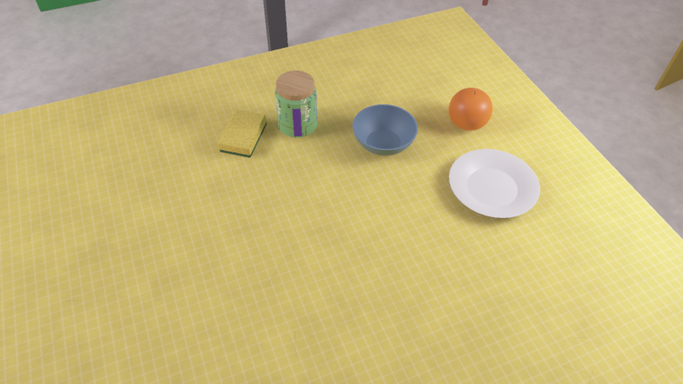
<question>Is it more than 520 mm from the camera to the plate @ column 494, row 183?
A. Yes B. No</question>
<answer>A. Yes</answer>
<question>how far away is the jar @ column 296, row 104 from the camera in this shot
A. 997 mm B. 259 mm C. 406 mm D. 636 mm</question>
<answer>A. 997 mm</answer>
<question>Judging from the image, how far is the plate @ column 494, row 183 from the sponge @ column 242, row 133?
A. 467 mm B. 834 mm</question>
<answer>A. 467 mm</answer>
<question>Let me know whether the bowl @ column 385, row 129 is farther from the camera than 800 mm.
A. No B. Yes</question>
<answer>B. Yes</answer>
<question>Judge whether the sponge @ column 242, row 133 lies more than 2100 mm away from the camera.
A. Yes B. No</question>
<answer>B. No</answer>
<question>Quick check: how far is the jar @ column 296, row 104 from the point at column 269, row 121?
A. 118 mm B. 58 mm</question>
<answer>A. 118 mm</answer>
<question>Pick the nearer of the point at column 320, row 264 and the point at column 496, row 151.
A. the point at column 320, row 264 B. the point at column 496, row 151</question>
<answer>A. the point at column 320, row 264</answer>
<question>Need depth of the point at column 249, row 121 from the camera.
A. 526 mm B. 1059 mm</question>
<answer>B. 1059 mm</answer>
